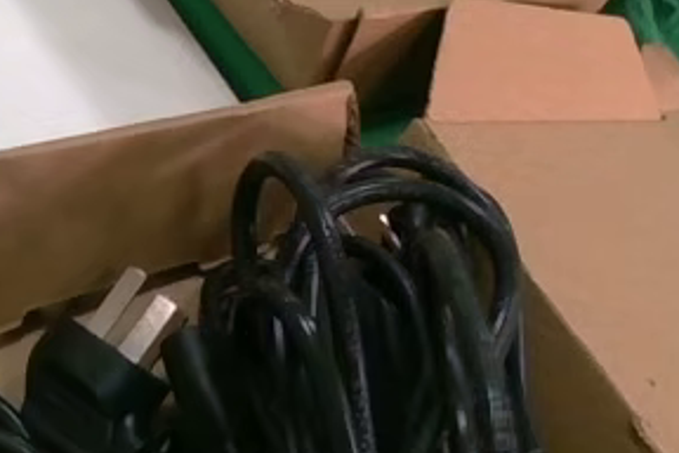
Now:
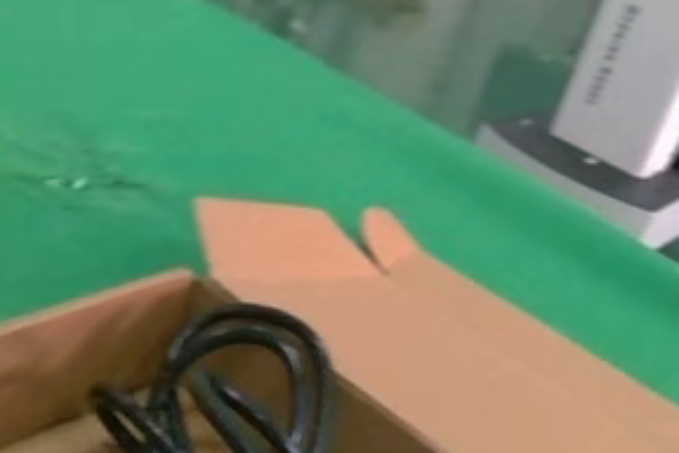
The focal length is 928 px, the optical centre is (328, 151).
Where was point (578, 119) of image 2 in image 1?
out of view
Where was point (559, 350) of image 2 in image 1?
out of view
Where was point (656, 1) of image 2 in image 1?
out of view
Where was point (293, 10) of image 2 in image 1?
out of view
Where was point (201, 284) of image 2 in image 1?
out of view
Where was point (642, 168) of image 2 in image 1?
out of view
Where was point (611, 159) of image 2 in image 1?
out of view
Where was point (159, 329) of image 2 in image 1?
out of view
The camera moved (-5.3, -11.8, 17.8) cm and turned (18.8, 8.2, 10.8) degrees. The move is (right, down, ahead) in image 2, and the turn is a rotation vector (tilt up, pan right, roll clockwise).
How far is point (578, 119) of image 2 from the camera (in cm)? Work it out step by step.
Match in image 1: out of view, so can't triangulate
Estimated depth ~ 243.4 cm
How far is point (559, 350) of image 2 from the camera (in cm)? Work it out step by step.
Match in image 1: out of view, so can't triangulate
Estimated depth ~ 52.0 cm
